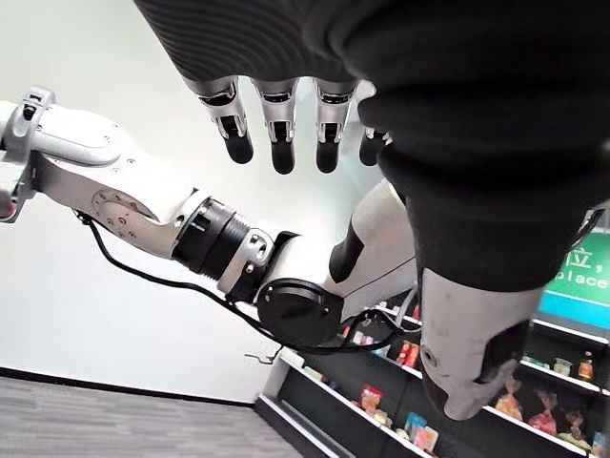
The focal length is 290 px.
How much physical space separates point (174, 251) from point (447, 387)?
254 millimetres

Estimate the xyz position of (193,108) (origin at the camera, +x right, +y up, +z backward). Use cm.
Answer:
(-75.0, 80.2, -180.0)

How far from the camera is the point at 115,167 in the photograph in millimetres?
285

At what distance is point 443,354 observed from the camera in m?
0.143

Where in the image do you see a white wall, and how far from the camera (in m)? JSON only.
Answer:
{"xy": [77, 316], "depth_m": 1.688}

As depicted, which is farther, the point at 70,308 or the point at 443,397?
the point at 70,308

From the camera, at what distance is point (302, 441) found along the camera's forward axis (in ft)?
7.399

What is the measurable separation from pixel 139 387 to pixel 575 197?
2556mm

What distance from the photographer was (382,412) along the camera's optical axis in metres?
2.177

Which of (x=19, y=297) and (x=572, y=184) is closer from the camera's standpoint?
(x=572, y=184)

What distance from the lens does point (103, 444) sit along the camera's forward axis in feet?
4.699

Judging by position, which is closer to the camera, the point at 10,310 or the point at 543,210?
the point at 543,210

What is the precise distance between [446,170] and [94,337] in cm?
227.5

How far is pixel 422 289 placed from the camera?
0.125 metres

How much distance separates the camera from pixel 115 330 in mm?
1839

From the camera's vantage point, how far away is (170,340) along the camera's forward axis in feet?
6.829

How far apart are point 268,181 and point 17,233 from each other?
4.771 ft

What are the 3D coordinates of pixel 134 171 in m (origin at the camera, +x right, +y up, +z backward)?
(-0.180, 0.066, -0.290)
